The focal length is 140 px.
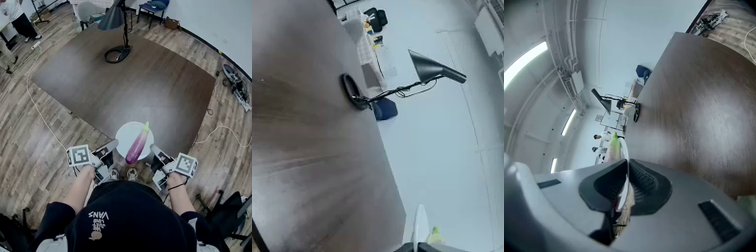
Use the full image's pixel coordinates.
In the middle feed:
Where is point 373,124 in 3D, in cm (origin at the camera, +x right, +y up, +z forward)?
(-2.5, 0.9, 86.3)

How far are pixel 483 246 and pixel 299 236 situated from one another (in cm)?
372.4

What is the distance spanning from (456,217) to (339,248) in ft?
9.579

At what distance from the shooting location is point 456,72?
0.635 m

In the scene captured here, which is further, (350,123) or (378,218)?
(350,123)

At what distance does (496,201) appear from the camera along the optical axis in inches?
79.16

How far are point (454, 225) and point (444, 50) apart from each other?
3598 millimetres

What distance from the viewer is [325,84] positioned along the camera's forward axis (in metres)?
0.459

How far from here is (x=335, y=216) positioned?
0.874 ft

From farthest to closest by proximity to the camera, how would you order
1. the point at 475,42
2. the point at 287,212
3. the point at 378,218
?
the point at 475,42 > the point at 378,218 > the point at 287,212

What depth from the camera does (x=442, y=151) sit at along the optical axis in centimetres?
245.6

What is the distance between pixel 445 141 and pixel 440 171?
572 millimetres

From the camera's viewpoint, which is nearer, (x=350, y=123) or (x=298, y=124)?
(x=298, y=124)

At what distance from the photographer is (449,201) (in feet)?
7.383

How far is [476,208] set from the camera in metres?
2.091

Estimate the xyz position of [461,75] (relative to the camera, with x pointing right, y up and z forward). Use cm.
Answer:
(37.9, 26.5, 64.4)

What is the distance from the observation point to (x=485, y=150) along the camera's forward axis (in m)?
2.272
